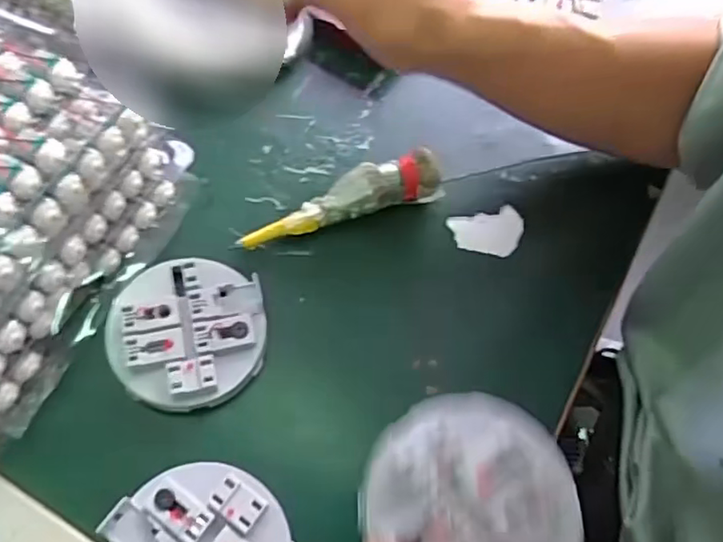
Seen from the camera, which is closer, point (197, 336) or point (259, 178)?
point (197, 336)

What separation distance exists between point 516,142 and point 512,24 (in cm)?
12.9

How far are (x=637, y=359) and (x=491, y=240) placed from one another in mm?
133

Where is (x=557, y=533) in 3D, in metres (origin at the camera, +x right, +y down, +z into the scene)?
(0.090, 0.124, 0.272)

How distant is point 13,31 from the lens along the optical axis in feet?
1.48

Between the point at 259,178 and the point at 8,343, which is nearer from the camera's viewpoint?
the point at 8,343

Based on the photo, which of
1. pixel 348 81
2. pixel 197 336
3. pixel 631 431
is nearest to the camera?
pixel 197 336

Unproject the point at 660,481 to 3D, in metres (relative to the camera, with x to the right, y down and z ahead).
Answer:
(0.176, 0.128, 0.359)

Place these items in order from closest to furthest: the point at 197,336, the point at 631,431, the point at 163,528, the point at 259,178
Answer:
the point at 163,528
the point at 197,336
the point at 631,431
the point at 259,178

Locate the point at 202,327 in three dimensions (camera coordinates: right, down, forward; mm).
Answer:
(-106, 38, 362)

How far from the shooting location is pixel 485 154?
0.47m

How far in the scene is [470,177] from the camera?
18.28 inches

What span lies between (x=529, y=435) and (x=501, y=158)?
0.25m

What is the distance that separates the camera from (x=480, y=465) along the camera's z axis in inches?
10.85

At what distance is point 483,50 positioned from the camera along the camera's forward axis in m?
0.37

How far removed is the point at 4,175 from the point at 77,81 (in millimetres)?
93

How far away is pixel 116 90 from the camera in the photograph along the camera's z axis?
44.2 centimetres

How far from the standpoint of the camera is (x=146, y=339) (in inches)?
13.97

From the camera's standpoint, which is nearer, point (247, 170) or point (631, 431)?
point (631, 431)

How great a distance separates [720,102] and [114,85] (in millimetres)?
407

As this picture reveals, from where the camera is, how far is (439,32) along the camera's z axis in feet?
1.17

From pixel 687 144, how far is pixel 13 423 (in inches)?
18.21

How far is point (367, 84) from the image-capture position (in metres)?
0.50
